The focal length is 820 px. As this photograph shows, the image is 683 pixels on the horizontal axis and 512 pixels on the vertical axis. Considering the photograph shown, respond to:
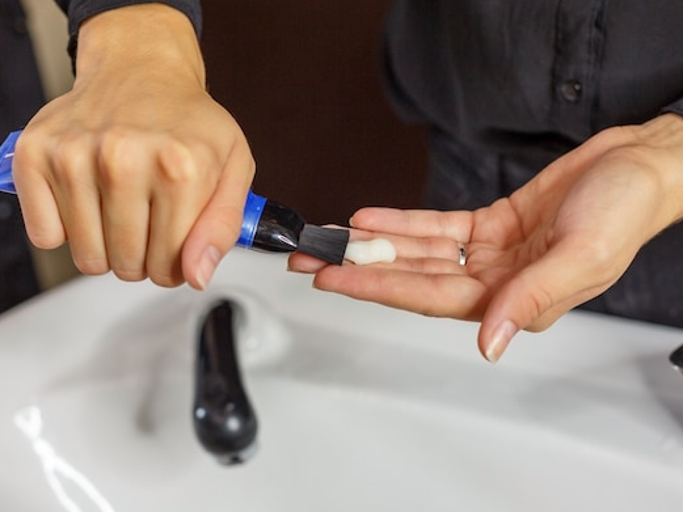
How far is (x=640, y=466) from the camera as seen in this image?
1.37 ft

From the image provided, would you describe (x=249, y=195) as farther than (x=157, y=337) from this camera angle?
No

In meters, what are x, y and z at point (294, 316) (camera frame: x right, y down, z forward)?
(-0.03, 0.04, 0.52)

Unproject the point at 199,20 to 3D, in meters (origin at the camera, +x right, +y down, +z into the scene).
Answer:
(-0.07, -0.12, 0.43)

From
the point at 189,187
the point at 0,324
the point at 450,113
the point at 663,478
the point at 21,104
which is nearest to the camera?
the point at 189,187

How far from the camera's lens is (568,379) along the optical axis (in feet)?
1.51

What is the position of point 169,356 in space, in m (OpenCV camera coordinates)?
(-0.11, 0.06, 0.52)

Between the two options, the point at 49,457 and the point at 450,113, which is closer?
the point at 49,457

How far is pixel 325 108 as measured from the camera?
679 mm

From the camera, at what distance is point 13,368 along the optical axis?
478 millimetres

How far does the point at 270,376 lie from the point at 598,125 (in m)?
0.25

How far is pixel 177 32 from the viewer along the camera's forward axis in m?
0.40

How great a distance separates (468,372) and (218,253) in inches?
8.5

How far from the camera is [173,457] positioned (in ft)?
1.58

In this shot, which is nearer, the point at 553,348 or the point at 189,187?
the point at 189,187

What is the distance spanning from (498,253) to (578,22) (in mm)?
152

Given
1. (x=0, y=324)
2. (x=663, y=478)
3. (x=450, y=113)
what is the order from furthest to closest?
(x=450, y=113) → (x=0, y=324) → (x=663, y=478)

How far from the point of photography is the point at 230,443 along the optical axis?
42cm

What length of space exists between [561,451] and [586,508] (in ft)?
0.10

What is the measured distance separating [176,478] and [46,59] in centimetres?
43

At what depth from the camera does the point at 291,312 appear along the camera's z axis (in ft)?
1.71

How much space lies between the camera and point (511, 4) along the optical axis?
49 cm

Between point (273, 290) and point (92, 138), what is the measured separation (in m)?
0.24
